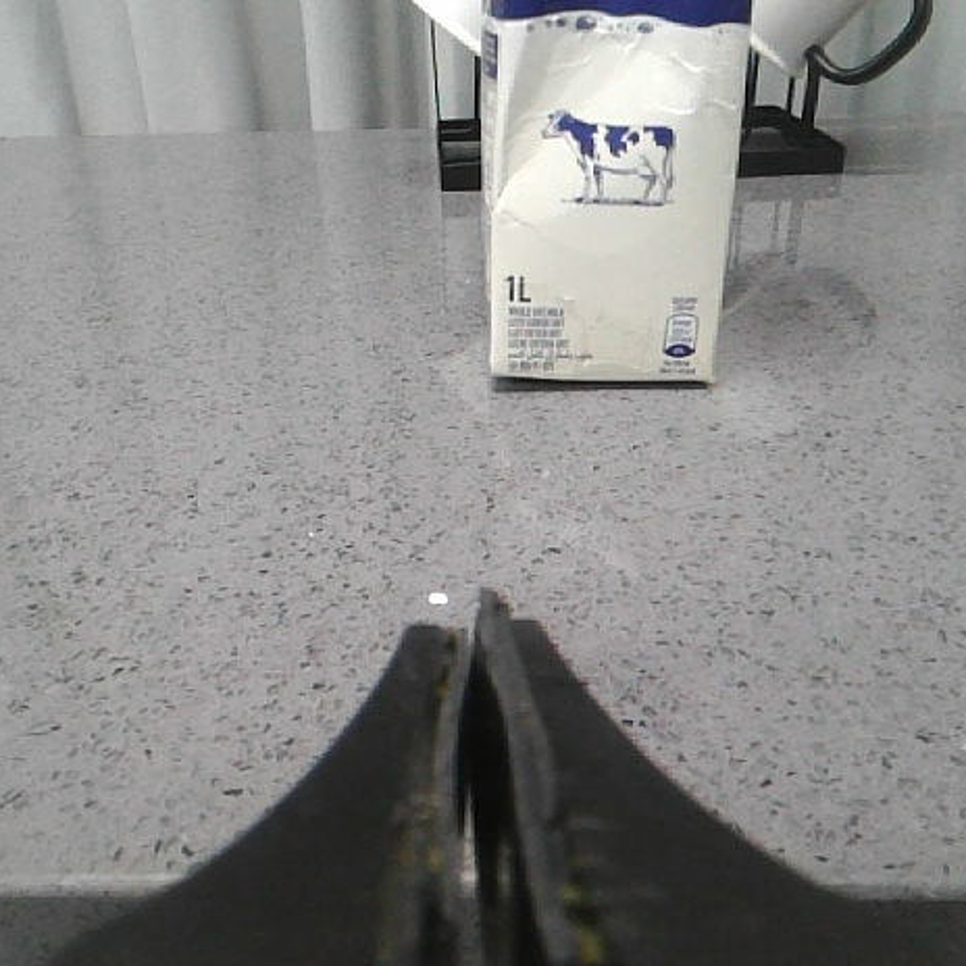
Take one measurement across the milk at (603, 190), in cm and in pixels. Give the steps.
Physical size ~ 7.3 cm
Edge pixels: (484, 190), (731, 190)
Size in pixels = 731 - 484 = 247 px
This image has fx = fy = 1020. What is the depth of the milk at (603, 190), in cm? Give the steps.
Distance from the camera = focal length * physical size / size in pixels = 1020 * 7.3 / 247 = 30.1 cm
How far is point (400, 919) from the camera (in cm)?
6.1
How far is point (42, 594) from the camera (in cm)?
24.7
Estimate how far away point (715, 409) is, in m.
0.320
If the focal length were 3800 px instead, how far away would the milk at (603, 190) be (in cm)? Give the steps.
Distance from the camera = focal length * physical size / size in pixels = 3800 * 7.3 / 247 = 112.3 cm
